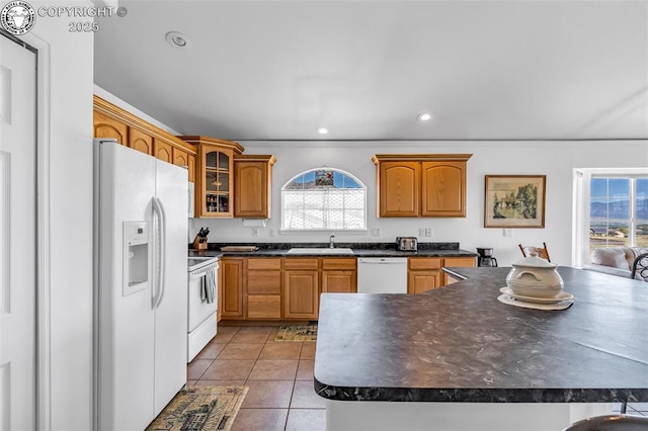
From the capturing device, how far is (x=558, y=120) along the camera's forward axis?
3857mm

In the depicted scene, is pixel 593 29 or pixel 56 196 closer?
pixel 56 196

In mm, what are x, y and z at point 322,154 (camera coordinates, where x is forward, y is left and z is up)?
(4422, 22, 874)

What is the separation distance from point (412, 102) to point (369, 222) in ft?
5.51

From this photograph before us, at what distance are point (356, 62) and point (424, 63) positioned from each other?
638mm

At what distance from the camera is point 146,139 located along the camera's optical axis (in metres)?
2.89

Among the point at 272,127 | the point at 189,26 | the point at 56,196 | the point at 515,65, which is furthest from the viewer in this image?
the point at 272,127

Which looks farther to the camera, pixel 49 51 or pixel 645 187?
pixel 645 187

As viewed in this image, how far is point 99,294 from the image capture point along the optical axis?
5.31ft

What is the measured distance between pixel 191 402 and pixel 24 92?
209 cm

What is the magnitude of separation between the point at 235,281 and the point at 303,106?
7.27ft

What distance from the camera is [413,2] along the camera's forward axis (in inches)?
89.9

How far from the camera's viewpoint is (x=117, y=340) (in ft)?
5.38

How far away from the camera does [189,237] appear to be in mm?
4262

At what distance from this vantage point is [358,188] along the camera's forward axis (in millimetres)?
4453

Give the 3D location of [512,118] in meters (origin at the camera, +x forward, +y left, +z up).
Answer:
(3.81, -2.32, 1.19)

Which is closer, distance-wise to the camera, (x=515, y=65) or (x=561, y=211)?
(x=515, y=65)

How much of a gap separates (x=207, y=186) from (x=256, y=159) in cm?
72

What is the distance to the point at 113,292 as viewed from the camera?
162cm

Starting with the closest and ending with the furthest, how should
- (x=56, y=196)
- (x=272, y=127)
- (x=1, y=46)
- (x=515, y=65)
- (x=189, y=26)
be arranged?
1. (x=1, y=46)
2. (x=56, y=196)
3. (x=189, y=26)
4. (x=515, y=65)
5. (x=272, y=127)

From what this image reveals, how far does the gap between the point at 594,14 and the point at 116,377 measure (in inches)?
160

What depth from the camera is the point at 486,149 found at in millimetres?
4355

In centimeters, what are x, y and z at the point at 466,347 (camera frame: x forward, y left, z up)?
(93, -43, -40)
